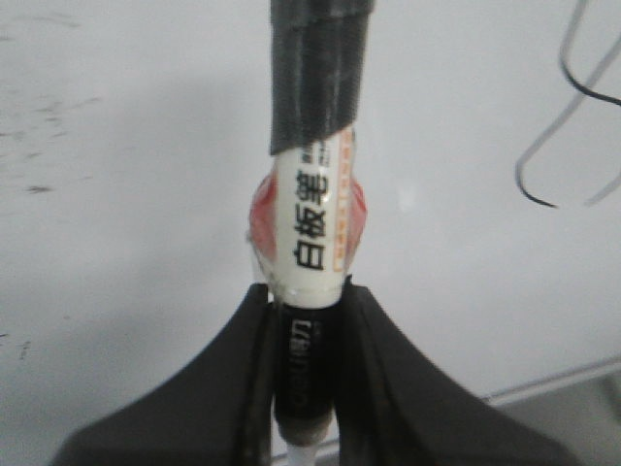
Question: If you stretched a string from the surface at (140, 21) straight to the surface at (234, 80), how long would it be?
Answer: 3.6 centimeters

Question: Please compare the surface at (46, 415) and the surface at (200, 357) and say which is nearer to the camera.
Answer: the surface at (200, 357)

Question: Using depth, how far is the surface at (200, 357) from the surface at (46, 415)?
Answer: 20.6 centimeters

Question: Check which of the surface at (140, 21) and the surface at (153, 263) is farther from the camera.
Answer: the surface at (153, 263)

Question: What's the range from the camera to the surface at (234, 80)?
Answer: 17.4 centimeters

